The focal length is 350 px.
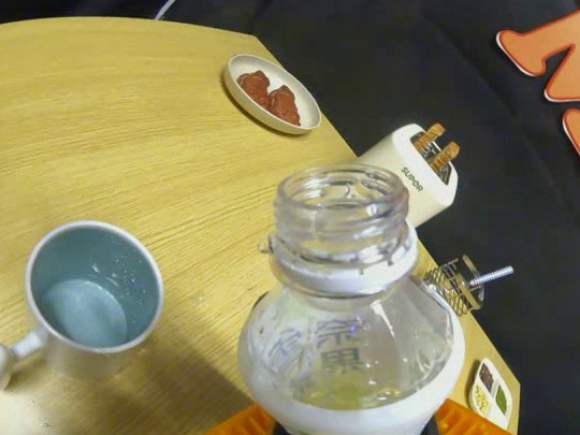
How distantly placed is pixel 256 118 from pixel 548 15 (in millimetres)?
568

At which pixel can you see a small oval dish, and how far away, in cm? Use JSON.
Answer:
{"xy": [272, 93], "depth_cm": 58.5}

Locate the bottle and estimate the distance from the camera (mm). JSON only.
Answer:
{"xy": [351, 334], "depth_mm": 76}

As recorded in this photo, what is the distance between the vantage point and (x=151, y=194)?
0.992 feet

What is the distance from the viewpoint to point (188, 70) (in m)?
0.479

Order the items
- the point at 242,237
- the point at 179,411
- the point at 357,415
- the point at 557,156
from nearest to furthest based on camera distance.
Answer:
1. the point at 357,415
2. the point at 179,411
3. the point at 242,237
4. the point at 557,156

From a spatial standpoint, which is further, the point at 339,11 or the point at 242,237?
the point at 339,11

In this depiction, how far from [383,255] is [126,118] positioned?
1.157ft

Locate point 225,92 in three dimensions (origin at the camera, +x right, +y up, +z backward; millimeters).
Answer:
(-107, 218, -506)

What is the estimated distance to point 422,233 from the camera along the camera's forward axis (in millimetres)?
664

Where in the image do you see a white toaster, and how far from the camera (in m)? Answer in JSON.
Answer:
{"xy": [410, 167], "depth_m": 0.383}

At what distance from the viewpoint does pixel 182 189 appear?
331mm

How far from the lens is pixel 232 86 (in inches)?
19.27

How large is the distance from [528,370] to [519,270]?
30.2 centimetres

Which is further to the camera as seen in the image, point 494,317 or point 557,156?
point 494,317

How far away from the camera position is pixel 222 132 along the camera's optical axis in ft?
1.433

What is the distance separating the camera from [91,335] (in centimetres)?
18.7

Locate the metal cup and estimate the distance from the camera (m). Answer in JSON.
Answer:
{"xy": [92, 298], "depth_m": 0.202}

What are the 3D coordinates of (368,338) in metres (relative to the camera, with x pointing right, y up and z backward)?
(0.018, -0.032, -0.075)

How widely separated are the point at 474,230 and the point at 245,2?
0.850 m

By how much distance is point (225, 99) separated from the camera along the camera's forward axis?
19.43 inches

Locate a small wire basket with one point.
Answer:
(457, 283)
